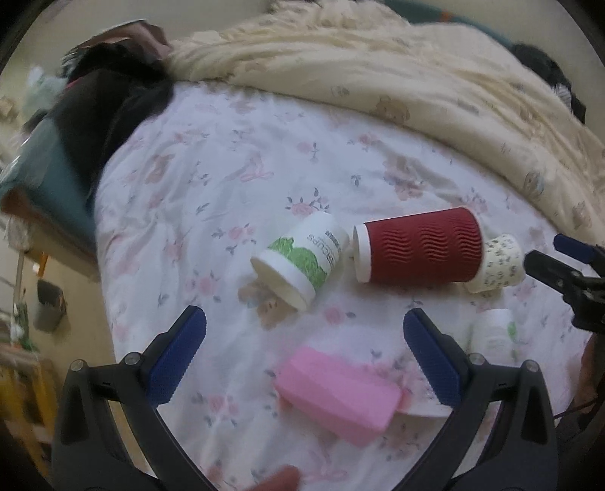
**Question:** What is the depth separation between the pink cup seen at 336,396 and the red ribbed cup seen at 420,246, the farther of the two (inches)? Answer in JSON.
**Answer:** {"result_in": 1.8}

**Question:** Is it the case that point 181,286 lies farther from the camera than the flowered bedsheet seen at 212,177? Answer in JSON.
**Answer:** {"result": false}

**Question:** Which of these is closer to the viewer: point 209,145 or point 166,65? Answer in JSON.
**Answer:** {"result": "point 209,145"}

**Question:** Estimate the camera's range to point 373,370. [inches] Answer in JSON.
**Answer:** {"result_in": 7.9}

